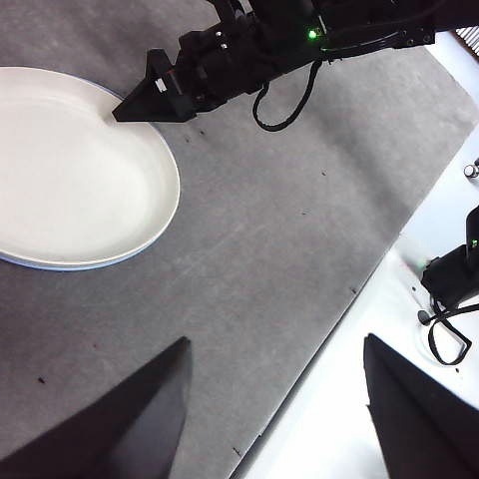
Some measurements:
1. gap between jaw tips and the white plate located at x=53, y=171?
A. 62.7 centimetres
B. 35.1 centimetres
B.
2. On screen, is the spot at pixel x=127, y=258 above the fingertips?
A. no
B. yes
B.
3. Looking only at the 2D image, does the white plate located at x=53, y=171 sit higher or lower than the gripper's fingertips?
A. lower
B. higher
B.
